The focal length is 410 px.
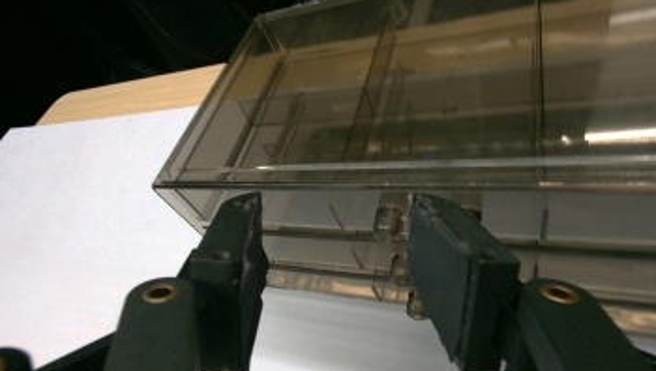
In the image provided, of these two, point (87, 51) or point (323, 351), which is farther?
point (87, 51)

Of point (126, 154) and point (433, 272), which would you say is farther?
point (126, 154)

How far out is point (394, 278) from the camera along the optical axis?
0.19m

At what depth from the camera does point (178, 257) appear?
29.1 centimetres

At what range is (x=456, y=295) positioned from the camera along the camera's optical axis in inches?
3.13

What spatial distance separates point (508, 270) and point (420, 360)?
0.14m

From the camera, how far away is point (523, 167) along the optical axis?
0.12 meters

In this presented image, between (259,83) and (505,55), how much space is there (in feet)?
0.45

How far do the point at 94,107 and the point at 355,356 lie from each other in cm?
51.2

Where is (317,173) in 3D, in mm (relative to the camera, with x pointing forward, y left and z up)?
(150, 4, 4)

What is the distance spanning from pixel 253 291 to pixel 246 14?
5.954ft

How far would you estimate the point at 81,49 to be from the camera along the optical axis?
4.386ft

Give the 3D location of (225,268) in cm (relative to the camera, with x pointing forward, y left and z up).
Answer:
(7.0, 1.8, -1.5)

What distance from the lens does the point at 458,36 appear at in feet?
0.73

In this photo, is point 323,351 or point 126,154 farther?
point 126,154

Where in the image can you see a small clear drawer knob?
(392, 225)

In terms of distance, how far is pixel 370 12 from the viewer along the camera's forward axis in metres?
0.23

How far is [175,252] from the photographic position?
296 mm
